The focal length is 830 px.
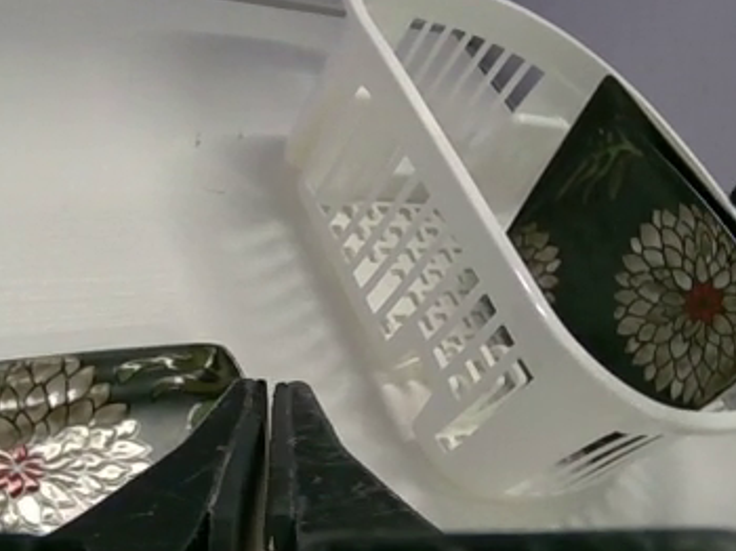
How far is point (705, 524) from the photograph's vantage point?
2.214ft

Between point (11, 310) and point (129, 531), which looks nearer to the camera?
point (129, 531)

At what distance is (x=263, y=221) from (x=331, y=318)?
0.303 ft

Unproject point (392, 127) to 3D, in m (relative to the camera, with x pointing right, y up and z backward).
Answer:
(0.014, 0.093, -0.527)

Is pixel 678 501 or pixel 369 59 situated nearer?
pixel 369 59

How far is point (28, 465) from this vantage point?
0.392 meters

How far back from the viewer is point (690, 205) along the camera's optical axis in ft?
1.814

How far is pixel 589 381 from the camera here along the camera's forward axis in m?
0.434

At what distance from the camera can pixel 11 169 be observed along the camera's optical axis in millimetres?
519

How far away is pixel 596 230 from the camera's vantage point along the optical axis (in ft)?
2.019

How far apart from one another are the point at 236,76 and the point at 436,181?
0.299 metres

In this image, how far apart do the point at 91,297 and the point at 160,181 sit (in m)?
0.128

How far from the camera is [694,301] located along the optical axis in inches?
21.82

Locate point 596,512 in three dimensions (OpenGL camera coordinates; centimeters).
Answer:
(16.7, -17.4, -61.2)

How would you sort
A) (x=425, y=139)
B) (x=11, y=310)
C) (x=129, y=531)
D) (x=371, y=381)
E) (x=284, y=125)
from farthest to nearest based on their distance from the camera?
(x=284, y=125), (x=371, y=381), (x=425, y=139), (x=11, y=310), (x=129, y=531)

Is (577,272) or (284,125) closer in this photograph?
(577,272)

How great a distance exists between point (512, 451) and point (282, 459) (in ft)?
1.392

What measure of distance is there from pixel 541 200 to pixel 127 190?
0.316 m

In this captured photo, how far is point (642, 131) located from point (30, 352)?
421mm

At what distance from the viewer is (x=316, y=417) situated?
118 mm

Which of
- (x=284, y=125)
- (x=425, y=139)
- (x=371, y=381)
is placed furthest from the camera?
(x=284, y=125)

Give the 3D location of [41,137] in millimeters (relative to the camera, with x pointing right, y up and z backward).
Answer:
(-225, 95, -551)

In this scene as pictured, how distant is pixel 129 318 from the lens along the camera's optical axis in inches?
19.48
